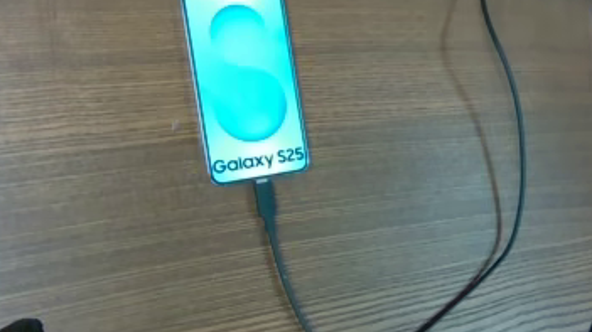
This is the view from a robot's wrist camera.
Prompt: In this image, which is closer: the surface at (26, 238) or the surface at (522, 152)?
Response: The surface at (26, 238).

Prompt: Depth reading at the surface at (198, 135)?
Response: 37.1 cm.

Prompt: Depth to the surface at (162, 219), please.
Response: 36.2 cm.

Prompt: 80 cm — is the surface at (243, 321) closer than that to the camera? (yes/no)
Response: Yes.

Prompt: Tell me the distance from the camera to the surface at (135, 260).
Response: 35.5 cm.

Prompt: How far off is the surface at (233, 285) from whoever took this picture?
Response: 37.5 cm.

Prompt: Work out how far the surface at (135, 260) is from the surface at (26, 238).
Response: 6.5 cm.

